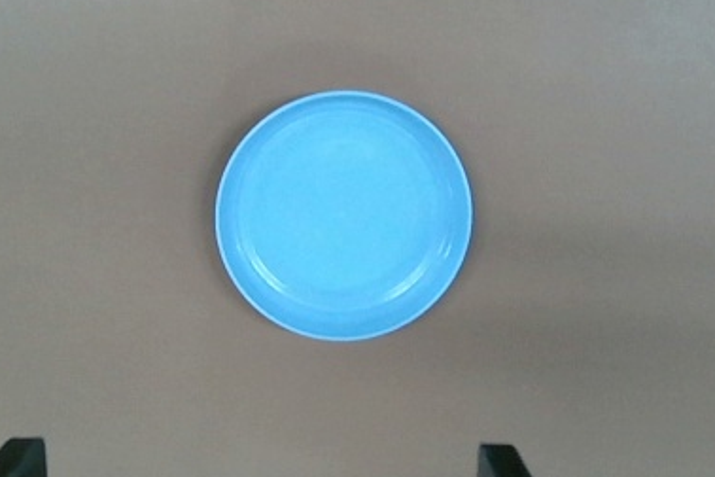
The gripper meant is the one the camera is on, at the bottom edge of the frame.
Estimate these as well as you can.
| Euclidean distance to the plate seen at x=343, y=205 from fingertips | 417 millimeters |
